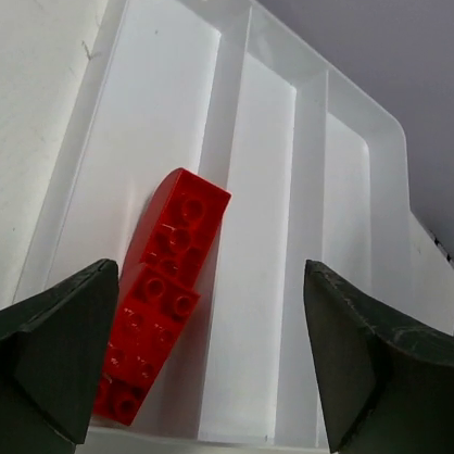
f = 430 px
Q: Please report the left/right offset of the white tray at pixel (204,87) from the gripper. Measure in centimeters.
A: It's 0.9 centimetres to the left.
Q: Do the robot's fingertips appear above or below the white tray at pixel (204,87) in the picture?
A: In the picture, the robot's fingertips are below the white tray at pixel (204,87).
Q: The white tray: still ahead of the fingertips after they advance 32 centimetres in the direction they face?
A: nope
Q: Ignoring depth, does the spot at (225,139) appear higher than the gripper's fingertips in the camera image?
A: Yep.
